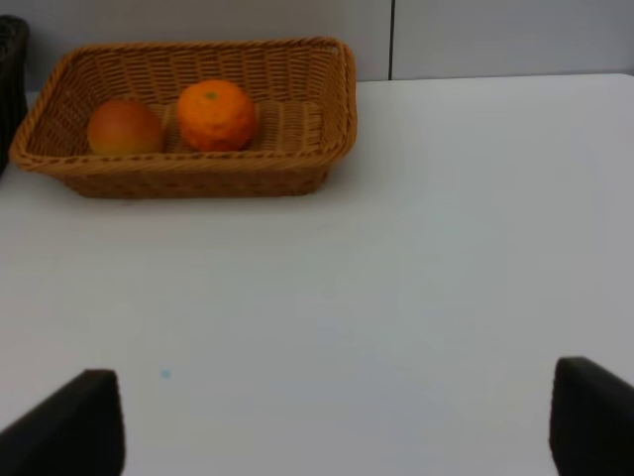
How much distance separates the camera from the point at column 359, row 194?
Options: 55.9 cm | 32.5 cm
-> 55.9 cm
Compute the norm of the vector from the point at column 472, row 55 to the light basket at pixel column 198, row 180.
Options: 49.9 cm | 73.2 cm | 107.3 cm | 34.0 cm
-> 34.0 cm
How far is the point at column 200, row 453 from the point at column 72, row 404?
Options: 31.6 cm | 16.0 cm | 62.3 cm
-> 31.6 cm
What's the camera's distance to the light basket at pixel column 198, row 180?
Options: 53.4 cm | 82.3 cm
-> 53.4 cm
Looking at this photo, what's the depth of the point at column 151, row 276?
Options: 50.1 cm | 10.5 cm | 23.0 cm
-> 50.1 cm
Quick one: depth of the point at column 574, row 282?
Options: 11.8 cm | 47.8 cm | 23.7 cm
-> 47.8 cm
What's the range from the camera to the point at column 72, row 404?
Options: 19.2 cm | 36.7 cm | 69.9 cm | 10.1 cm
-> 10.1 cm
